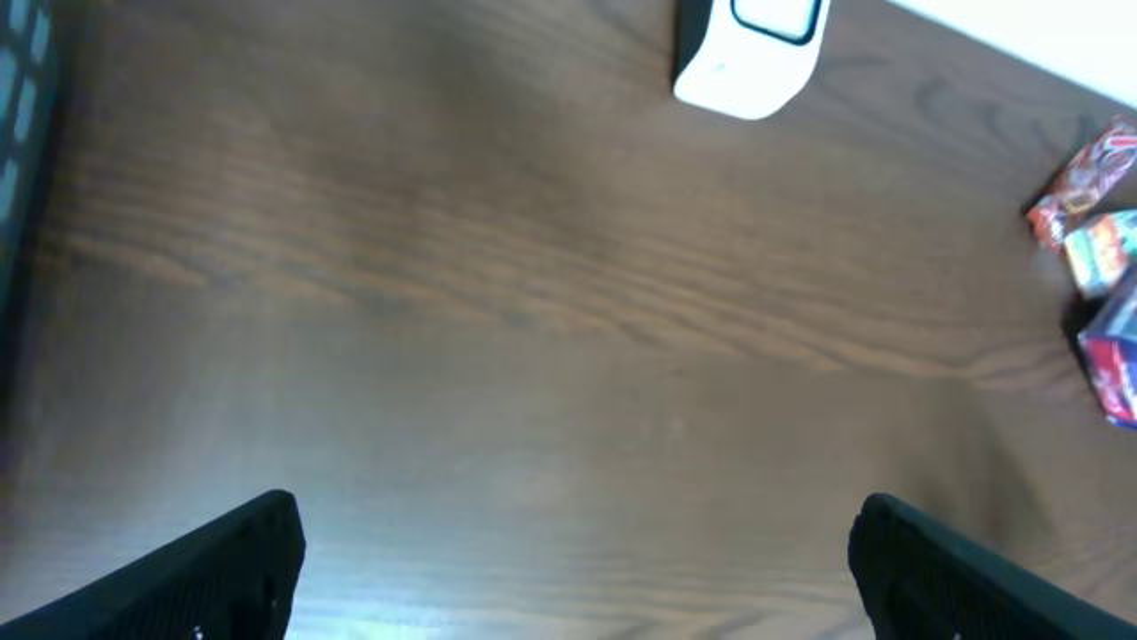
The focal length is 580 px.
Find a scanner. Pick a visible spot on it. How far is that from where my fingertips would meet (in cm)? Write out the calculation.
Where the fingertips would meet: at (568, 525), depth ≈ 9.5 cm
Scanner: at (750, 43), depth ≈ 38.0 cm
Forward = object depth - fingertip depth = 38.0 - 9.5 = 28.5 cm
Right of the fingertips ≈ 11.8 cm
Down from the fingertips ≈ -21.8 cm
Total distance = √(forward² + right² + down²) = √(28.5² + 11.8² + (-21.8)²) = 37.8 cm
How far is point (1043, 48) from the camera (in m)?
0.583
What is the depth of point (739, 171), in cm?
44.2
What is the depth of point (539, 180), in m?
0.381
